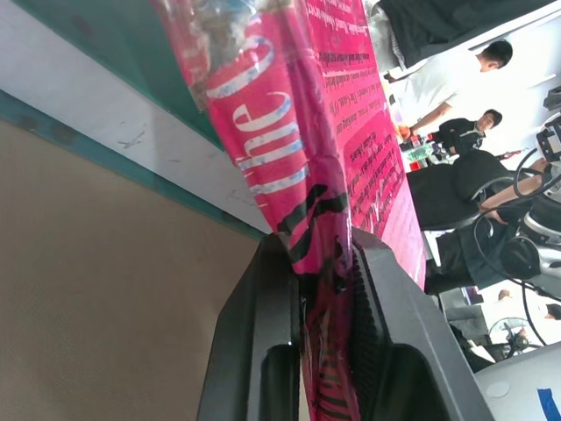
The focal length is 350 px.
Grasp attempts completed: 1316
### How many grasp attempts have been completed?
A total of 1316 grasp attempts have been completed.

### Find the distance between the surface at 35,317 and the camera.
~7.7cm

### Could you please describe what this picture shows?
A black gripper holds a shiny pink printed package near a pale surface with green edging, while several people and some equipment appear sideways in the background of a bright room.

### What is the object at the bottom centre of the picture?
It is a black robotic or hand-held gripper with its jaws closed on something.

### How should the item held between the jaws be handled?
The thin plastic packaging should be held with a gentle, steady grip so that it neither tears nor slips.

